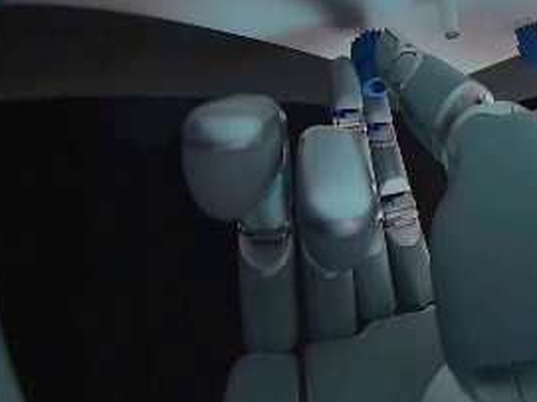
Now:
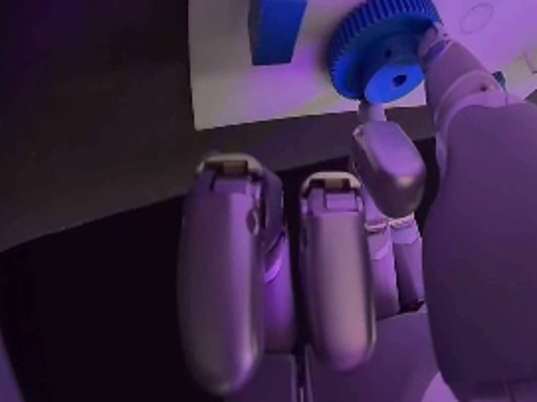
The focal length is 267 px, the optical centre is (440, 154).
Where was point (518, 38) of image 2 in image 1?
out of view
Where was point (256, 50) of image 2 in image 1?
moved
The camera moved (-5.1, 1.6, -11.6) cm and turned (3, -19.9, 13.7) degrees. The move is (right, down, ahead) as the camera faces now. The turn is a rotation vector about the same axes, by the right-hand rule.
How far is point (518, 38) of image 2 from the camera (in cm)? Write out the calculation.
Match in image 1: out of view, so can't triangulate
Depth by eye ≈ 20.2 cm
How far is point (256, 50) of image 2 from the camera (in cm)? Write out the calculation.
Match in image 1: it moved, so can't triangulate
Depth by eye ≈ 6.2 cm
